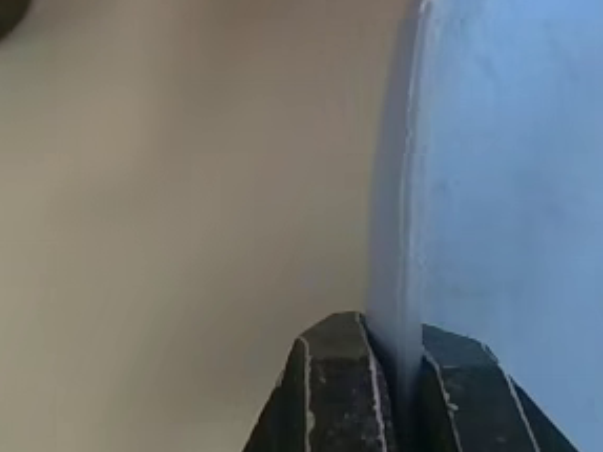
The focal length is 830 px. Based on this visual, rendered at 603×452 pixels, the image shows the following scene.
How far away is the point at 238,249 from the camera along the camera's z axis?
133 millimetres

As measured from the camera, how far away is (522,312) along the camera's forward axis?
0.114 metres

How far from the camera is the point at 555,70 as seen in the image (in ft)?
0.409

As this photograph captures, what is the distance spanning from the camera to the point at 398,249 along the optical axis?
8.2 cm

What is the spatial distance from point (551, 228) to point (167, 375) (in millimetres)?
61

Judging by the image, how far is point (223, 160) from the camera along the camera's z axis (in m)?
0.136

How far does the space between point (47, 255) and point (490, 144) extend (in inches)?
2.63

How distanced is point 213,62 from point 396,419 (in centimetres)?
8.0

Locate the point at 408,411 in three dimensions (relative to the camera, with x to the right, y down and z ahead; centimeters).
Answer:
(1.0, 1.7, 7.7)

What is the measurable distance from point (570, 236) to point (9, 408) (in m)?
0.084

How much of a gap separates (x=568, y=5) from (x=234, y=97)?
5.5cm

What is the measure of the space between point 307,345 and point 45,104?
72mm

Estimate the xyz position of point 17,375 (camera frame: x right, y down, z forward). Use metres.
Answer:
(-0.041, 0.021, 0.118)

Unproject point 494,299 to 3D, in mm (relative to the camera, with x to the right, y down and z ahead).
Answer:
(26, 10, 112)

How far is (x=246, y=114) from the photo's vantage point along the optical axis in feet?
0.453

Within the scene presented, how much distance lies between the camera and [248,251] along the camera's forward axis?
133 mm

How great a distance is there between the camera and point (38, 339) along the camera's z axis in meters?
0.121

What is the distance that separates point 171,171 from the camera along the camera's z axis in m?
0.133
